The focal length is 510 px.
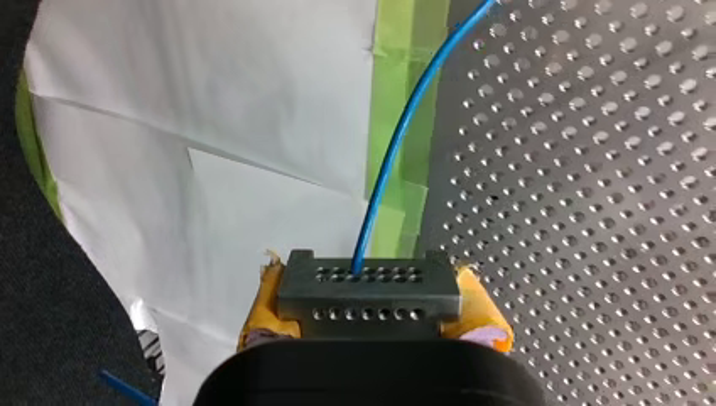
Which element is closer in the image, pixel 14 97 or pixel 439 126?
pixel 439 126

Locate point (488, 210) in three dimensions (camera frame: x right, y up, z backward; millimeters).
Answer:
(99, 5, -391)

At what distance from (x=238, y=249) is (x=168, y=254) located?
103 millimetres

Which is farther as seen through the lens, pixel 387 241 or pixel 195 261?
pixel 195 261

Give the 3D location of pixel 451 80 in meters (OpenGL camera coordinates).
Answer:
(0.065, 0.096, -0.359)

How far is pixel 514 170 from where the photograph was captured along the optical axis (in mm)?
370

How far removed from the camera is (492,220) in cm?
39.4

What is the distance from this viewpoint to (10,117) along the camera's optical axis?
53.0 cm

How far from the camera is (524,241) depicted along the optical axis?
39.4cm

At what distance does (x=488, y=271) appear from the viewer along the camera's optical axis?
1.357 feet

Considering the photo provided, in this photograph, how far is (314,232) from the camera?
464 millimetres

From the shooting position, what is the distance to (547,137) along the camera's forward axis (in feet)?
1.16

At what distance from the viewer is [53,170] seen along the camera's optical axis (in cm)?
56.4

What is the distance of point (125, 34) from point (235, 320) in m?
0.31

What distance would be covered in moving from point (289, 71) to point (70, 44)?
24.0 centimetres

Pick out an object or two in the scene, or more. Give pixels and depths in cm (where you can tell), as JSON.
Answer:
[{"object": "perforated table", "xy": [591, 170], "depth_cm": 35.3}, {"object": "grey perforated connector", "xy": [368, 285]}, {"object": "blue cable", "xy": [389, 161]}]

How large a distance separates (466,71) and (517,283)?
0.17 meters

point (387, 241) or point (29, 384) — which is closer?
point (387, 241)
